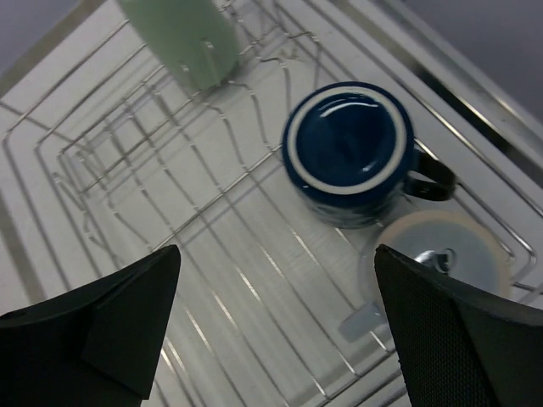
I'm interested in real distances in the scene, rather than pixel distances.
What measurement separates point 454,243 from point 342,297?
0.139 metres

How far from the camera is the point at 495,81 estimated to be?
304mm

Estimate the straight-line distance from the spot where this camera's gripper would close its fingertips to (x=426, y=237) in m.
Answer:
0.083

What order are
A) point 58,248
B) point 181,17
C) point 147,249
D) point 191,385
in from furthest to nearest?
point 58,248 > point 147,249 > point 191,385 > point 181,17

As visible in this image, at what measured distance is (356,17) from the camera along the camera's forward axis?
1.134 feet

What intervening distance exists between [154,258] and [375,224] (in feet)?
0.711

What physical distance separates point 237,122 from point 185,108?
6.8 centimetres

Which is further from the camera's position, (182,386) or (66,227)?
(66,227)

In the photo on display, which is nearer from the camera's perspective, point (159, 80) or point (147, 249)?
point (147, 249)

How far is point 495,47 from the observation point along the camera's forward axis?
0.297 m

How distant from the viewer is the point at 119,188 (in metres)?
0.376

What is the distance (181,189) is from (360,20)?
10.12 inches

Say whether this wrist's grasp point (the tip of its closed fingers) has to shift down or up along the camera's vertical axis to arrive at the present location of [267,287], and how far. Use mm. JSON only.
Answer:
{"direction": "down", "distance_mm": 55}

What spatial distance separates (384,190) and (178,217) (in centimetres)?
22.7

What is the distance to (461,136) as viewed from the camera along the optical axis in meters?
0.294

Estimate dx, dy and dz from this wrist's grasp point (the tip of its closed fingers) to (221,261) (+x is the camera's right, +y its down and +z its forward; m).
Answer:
(-0.055, 0.034, 0.177)

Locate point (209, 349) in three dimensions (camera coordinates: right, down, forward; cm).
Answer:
(-6.4, 13.3, 31.2)

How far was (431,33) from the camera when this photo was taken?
330 millimetres

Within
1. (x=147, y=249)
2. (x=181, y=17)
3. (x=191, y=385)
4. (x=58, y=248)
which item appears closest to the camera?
(x=181, y=17)

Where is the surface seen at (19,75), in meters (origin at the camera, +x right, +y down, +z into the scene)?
(-0.360, -0.185, 0.459)

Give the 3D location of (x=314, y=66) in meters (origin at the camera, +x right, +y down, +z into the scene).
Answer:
(0.037, -0.148, 0.345)

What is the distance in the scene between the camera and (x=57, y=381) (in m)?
0.068

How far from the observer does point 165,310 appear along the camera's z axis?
130 mm

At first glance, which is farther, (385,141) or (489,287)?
(385,141)

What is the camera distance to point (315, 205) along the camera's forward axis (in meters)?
0.218

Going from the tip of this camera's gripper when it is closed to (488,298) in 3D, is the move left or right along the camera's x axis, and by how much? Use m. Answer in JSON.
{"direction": "right", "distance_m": 0.057}

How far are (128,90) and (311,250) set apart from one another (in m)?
0.295
